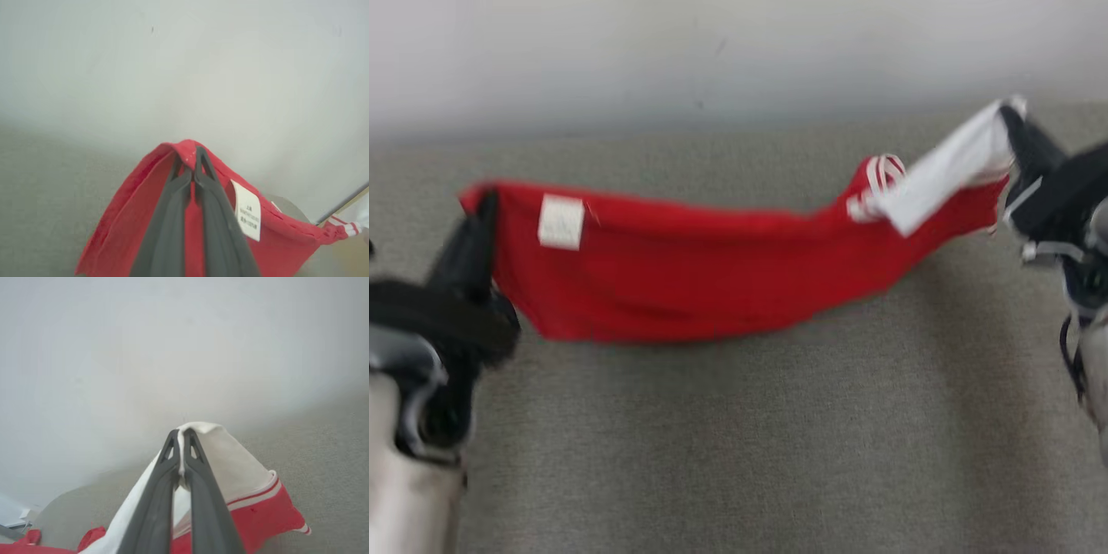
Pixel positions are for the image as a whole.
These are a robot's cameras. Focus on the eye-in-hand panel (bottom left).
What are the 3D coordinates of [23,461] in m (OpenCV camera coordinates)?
(-0.660, 0.190, 0.768)

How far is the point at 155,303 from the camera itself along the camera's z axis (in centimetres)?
41.4

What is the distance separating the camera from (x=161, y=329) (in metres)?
0.440

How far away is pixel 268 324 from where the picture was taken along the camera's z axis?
408mm

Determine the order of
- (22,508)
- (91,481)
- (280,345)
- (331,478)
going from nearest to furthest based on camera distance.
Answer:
(331,478) → (280,345) → (91,481) → (22,508)

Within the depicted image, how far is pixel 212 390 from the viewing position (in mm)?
506

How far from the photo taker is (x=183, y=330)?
43.6cm

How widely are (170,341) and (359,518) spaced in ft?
1.479

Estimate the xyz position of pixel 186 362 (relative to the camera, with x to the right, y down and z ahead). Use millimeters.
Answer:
(5, -129, 473)

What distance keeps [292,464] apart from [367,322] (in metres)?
0.351

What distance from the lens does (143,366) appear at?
0.493m

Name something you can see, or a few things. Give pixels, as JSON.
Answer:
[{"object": "white sleeve", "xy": [235, 469]}]

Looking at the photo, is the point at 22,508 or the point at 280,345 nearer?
the point at 280,345

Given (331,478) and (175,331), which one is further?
(175,331)

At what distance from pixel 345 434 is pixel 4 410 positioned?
92.4 centimetres

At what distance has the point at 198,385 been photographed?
50.2 centimetres

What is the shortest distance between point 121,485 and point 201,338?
423mm

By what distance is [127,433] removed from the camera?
620mm
